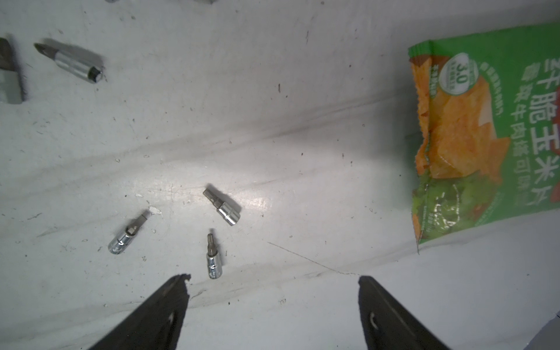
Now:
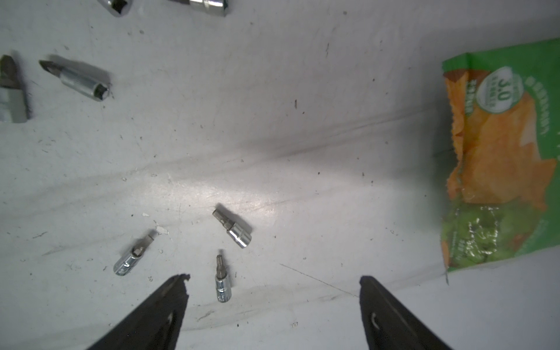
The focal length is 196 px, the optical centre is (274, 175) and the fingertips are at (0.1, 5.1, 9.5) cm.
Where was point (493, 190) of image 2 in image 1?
[455, 166]
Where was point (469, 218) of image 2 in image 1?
[436, 193]
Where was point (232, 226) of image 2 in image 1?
[222, 205]
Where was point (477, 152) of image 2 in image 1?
[440, 130]
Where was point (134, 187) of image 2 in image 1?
[127, 168]
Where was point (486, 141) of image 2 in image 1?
[448, 120]
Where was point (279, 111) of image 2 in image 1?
[264, 95]
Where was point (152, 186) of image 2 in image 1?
[145, 167]
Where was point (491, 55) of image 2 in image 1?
[450, 42]
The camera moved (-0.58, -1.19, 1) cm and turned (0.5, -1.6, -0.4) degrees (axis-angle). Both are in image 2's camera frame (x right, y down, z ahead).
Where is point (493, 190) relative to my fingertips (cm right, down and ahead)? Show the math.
Match in image 1: (455, 166)
Lens distortion: small
Without the rotation = (455, 166) rotated by (-0.5, 1.6, 0.4) degrees = (465, 169)
Parallax in x = 465 - 493 = -28 px
Pixels from centre = 465 - 274 = 191 px
Depth = (focal length * move right - pixels from centre * move ahead) / parallax = (196 * (-0.58) - 191 * 1) / (-28) = (-113.68 - 191) / (-28) = -304.68 / (-28) = 10.9 cm
Right of the camera = (x - centre x) * depth / focal length = (493 - 274) * 10.9 / 196 = 12.2 cm
Down from the camera = (y - centre y) * depth / focal length = (190 - 175) * 10.9 / 196 = 0.8 cm
Offset = (right, down, depth) - fingertips = (12.2, 0.8, 10.9) - (0.1, 5.1, 9.5) = (12.1, -4.3, 1.4) cm
Is that point where the fingertips would close? no
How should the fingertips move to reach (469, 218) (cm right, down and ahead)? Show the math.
Match in image 1: (436, 193)
Lens distortion: small
Without the rotation = (436, 193) rotated by (-0.5, 1.6, 0.4) degrees = (445, 196)
Parallax in x = 445 - 469 = -24 px
Pixels from centre = 445 - 274 = 171 px
Depth = (focal length * move right - pixels from centre * move ahead) / parallax = (196 * (-0.58) - 171 * 1) / (-24) = (-113.68 - 171) / (-24) = -284.68 / (-24) = 11.9 cm
Right of the camera = (x - centre x) * depth / focal length = (469 - 274) * 11.9 / 196 = 11.8 cm
Down from the camera = (y - centre y) * depth / focal length = (218 - 175) * 11.9 / 196 = 2.6 cm
Offset = (right, down, depth) - fingertips = (11.8, 2.6, 11.9) - (0.1, 5.1, 9.5) = (11.7, -2.5, 2.4) cm
Is that point where the fingertips would close? no
